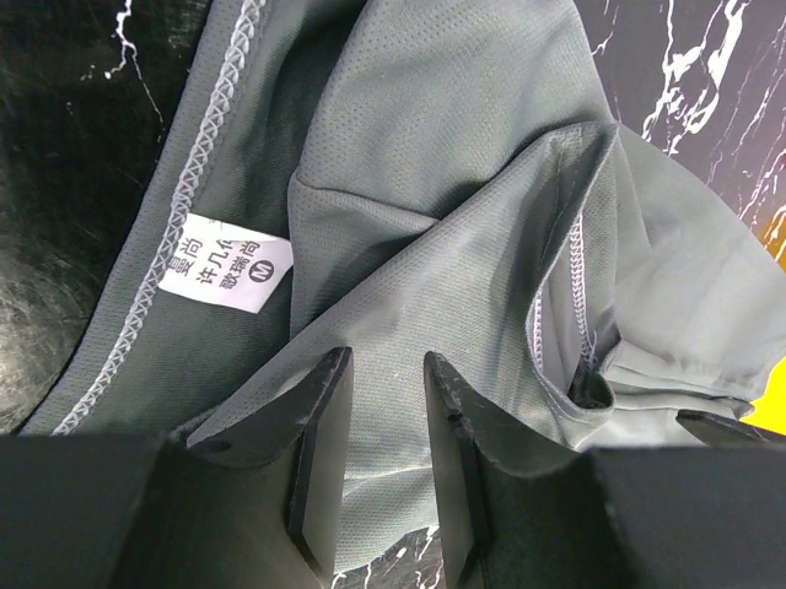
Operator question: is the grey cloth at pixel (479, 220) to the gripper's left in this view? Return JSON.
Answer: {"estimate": false}
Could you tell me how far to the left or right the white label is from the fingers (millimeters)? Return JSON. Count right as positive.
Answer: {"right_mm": -42}
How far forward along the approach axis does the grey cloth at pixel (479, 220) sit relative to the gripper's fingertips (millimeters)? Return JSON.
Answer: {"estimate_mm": 34}
